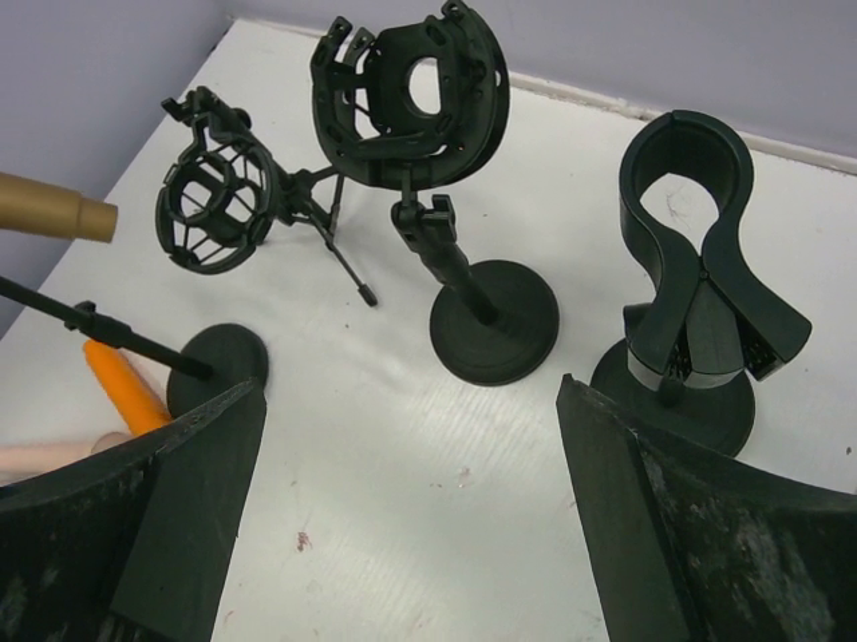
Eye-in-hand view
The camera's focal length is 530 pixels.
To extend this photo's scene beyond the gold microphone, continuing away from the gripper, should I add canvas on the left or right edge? left
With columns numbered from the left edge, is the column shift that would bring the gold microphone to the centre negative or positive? positive
